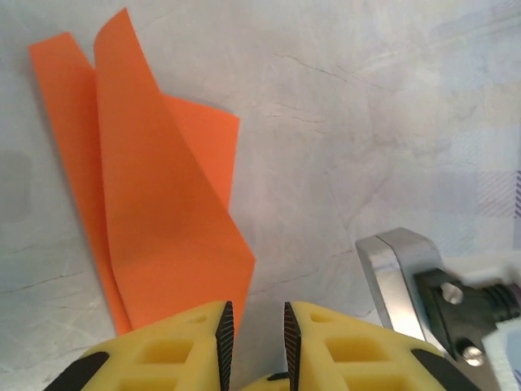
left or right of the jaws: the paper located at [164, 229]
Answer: Left
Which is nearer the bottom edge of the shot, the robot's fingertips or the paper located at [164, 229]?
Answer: The robot's fingertips
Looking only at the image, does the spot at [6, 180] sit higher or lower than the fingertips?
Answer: Higher
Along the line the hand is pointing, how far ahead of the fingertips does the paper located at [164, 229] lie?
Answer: 3.4 cm
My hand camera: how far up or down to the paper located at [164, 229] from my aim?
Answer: 0.9 cm up
